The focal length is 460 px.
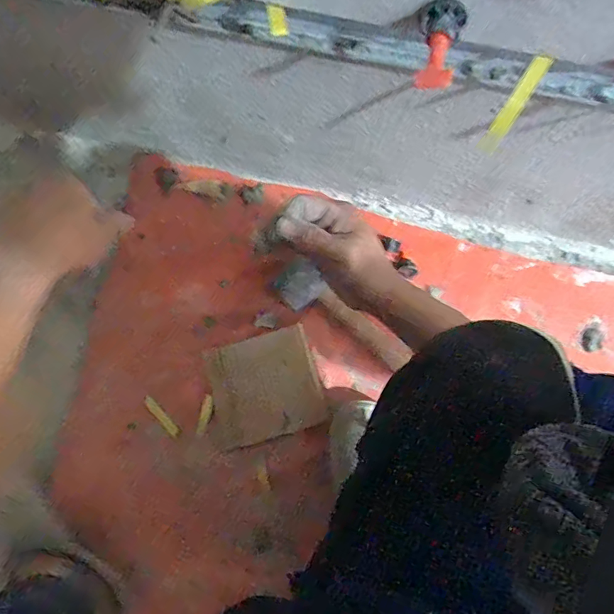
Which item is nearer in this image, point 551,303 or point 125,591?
point 125,591

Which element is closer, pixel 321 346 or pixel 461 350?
pixel 461 350

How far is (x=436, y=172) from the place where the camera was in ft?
1.957

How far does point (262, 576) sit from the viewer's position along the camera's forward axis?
23.76 inches

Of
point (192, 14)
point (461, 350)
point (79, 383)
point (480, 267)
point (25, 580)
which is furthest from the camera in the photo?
point (480, 267)

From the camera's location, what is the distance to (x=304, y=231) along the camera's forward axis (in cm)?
37.7

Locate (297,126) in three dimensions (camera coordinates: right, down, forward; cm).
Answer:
(-1.1, -21.6, 55.6)

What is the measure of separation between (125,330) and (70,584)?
322 millimetres

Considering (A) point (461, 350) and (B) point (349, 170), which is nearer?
(A) point (461, 350)

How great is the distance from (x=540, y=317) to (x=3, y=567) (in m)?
0.773

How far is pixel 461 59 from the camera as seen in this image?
1.235ft

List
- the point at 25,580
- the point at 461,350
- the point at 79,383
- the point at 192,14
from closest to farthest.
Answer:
1. the point at 461,350
2. the point at 192,14
3. the point at 25,580
4. the point at 79,383

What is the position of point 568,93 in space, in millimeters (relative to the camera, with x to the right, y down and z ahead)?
(218, -178, 387)

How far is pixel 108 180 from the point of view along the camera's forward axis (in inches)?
29.95

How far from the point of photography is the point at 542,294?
69.9 cm

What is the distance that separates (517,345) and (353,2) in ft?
1.030

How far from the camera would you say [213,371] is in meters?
0.675

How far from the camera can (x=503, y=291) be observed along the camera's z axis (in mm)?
707

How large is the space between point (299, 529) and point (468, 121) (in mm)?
539

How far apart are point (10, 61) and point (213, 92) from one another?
334 mm

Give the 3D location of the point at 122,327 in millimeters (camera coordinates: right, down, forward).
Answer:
(-267, 30, 670)

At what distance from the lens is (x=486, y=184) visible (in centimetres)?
59.7

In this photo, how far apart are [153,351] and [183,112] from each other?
329 mm
